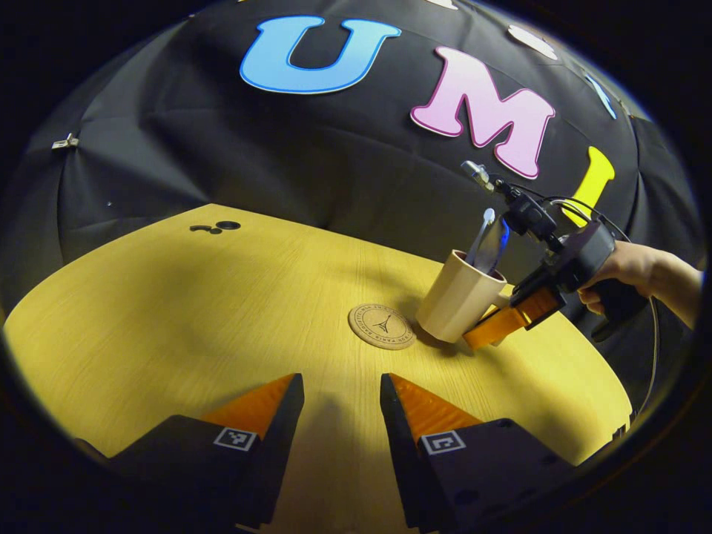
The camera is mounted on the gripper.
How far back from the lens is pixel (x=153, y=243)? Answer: In camera coordinates, pixel (x=153, y=243) has a depth of 29.4 centimetres.
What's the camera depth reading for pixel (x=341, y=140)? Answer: Pixel (x=341, y=140) lies at roughly 43.8 centimetres from the camera.
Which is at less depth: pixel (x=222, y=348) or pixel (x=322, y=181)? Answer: Of pixel (x=222, y=348) and pixel (x=322, y=181), the camera is closer to pixel (x=222, y=348).
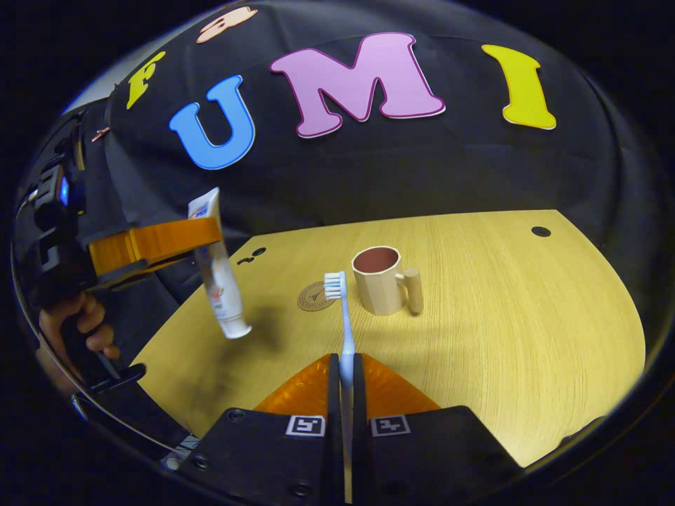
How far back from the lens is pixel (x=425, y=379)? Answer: In camera coordinates, pixel (x=425, y=379) has a depth of 22.5 centimetres.
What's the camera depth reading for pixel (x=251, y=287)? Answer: Pixel (x=251, y=287) lies at roughly 56.1 centimetres from the camera.
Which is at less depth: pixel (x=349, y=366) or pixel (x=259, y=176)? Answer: Of pixel (x=349, y=366) and pixel (x=259, y=176), the camera is closer to pixel (x=349, y=366).
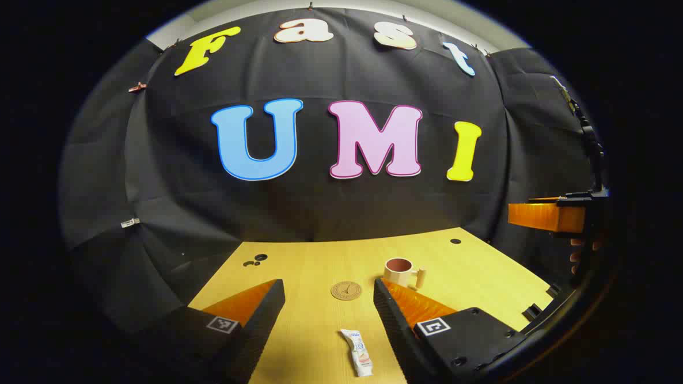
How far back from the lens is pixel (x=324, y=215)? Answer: In camera coordinates, pixel (x=324, y=215) has a depth of 73.1 centimetres.
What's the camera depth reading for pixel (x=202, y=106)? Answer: Pixel (x=202, y=106) lies at roughly 48.3 centimetres from the camera.
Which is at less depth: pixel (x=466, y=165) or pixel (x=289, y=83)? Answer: Of pixel (x=466, y=165) and pixel (x=289, y=83), the camera is closer to pixel (x=289, y=83).
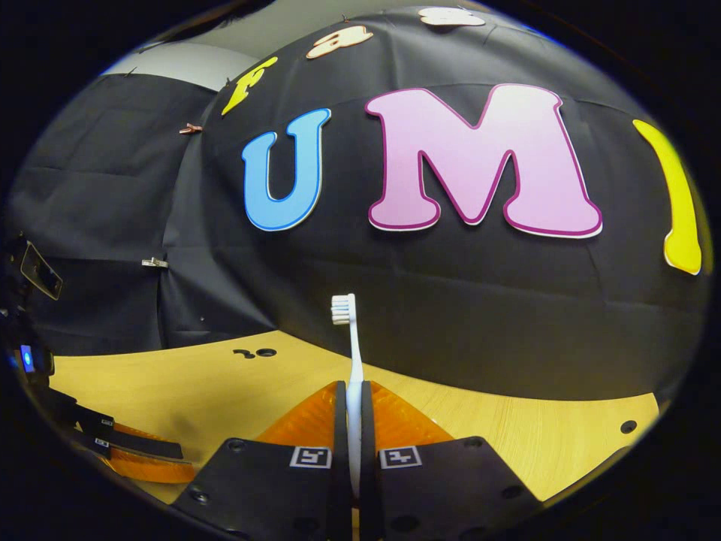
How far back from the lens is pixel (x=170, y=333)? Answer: In camera coordinates, pixel (x=170, y=333) has a depth of 74.5 centimetres.
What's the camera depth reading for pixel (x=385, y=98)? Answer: Pixel (x=385, y=98) lies at roughly 32.2 centimetres from the camera.
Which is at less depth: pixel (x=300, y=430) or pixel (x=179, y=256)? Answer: Of pixel (x=300, y=430) and pixel (x=179, y=256), the camera is closer to pixel (x=300, y=430).
